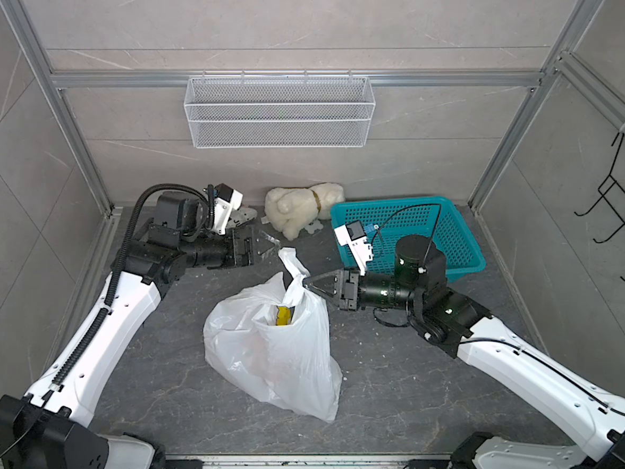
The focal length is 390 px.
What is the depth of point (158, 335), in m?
0.955
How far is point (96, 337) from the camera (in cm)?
45.6
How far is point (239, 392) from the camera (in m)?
0.856
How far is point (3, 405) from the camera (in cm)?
40.4
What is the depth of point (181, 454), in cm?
78.9
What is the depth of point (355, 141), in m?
0.970
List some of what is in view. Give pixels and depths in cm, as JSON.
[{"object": "white wire mesh basket", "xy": [296, 118], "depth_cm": 95.7}]
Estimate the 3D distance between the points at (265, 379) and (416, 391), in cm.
34.2
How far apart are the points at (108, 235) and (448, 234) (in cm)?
100.0
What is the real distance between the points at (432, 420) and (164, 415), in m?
0.577
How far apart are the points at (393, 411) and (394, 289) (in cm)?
37.3
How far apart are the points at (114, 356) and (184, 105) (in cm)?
59.2
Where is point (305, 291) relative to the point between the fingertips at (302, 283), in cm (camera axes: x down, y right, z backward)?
1.5, 0.5, -0.3
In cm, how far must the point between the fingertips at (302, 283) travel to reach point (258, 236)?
11.8
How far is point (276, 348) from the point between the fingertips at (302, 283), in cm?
13.3
